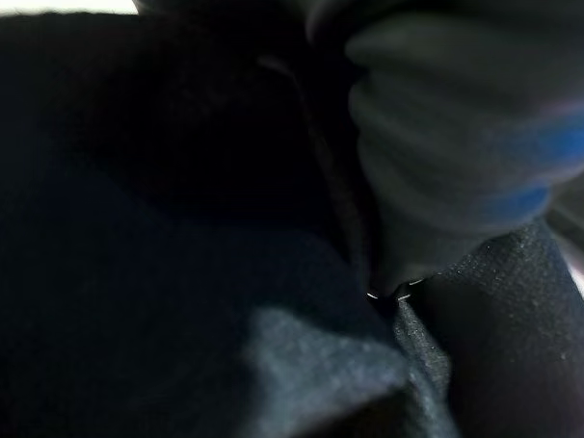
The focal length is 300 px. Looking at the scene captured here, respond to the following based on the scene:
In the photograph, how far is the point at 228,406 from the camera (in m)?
0.050

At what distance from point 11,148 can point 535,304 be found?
4.49 inches

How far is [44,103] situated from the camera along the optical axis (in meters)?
0.072

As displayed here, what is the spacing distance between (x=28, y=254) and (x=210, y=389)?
1.62 inches

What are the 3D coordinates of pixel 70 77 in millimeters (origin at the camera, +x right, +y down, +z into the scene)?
(-52, -33, 76)

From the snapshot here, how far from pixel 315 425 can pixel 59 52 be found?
9.8 centimetres

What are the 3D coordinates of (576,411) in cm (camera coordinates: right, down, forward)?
(5.5, 3.7, 5.4)

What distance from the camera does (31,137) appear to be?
0.227 feet

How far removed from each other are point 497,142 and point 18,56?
0.320ft

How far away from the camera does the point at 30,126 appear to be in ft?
0.227

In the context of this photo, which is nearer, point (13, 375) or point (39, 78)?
point (13, 375)

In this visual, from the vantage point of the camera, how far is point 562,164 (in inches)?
2.00

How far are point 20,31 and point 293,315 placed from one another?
3.41 inches

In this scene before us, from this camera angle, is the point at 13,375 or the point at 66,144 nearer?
the point at 13,375

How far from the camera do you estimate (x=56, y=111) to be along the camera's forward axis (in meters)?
0.073

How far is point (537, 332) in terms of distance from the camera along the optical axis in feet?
0.199

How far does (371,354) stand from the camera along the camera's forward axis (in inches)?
2.30

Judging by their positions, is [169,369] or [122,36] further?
[122,36]

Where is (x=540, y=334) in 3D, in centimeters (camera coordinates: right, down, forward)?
(5.2, 2.4, 6.1)

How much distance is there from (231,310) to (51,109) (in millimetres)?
62

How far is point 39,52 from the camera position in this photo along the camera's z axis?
2.87 inches
